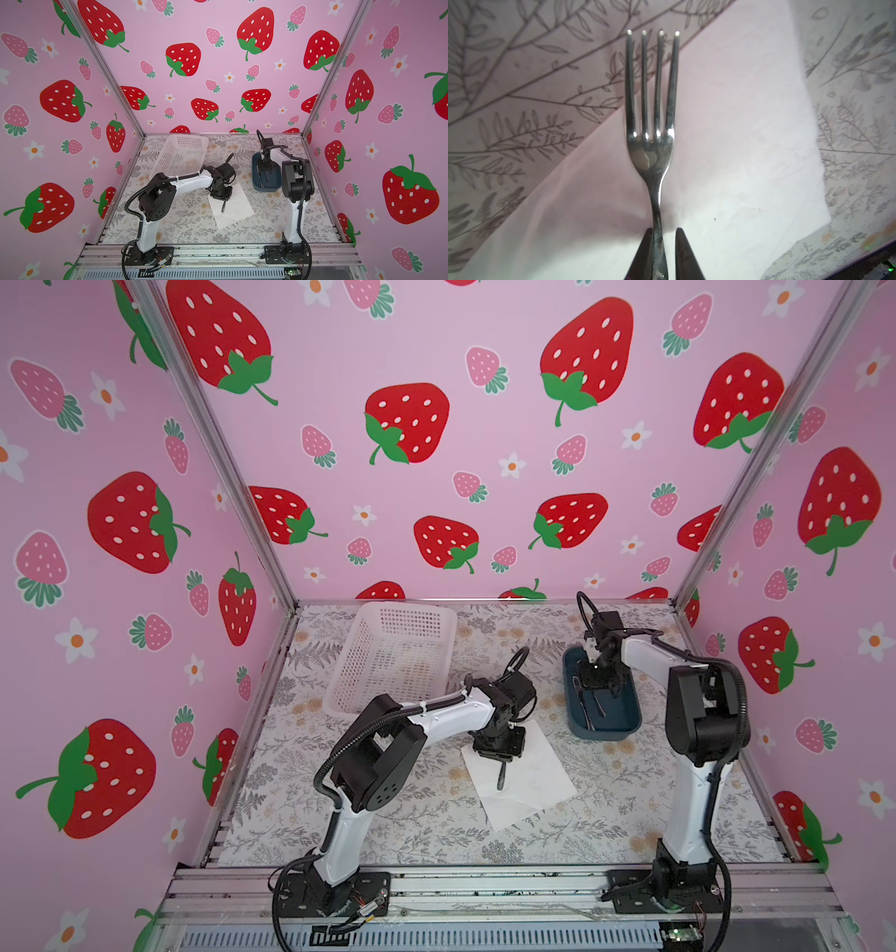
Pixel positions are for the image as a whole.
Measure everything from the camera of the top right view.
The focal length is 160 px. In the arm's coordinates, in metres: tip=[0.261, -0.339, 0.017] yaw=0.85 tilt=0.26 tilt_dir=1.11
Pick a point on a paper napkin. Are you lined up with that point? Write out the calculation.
Paper napkin: at (739, 145)
Going straight down, the gripper lands at: (662, 230)
Gap right in the picture ~ 0.045 m
Gap up in the picture ~ 0.050 m
Picture right, in the arm's axes = (cos(yaw), sin(yaw)) = (cos(0.85), sin(0.85)) = (0.660, 0.751)
Picture up, in the arm's axes = (-sin(yaw), cos(yaw)) = (-0.751, 0.660)
Move = gap right * picture right + gap up * picture up = 0.045 * (0.660, 0.751) + 0.050 * (-0.751, 0.660) = (-0.008, 0.067) m
Target = tip + move = (0.261, -0.339) + (-0.008, 0.067) = (0.253, -0.272) m
Length of the move = sqrt((-0.008)**2 + 0.067**2) = 0.067 m
Lined up (within 0.02 m)? 0.067 >= 0.02, so no
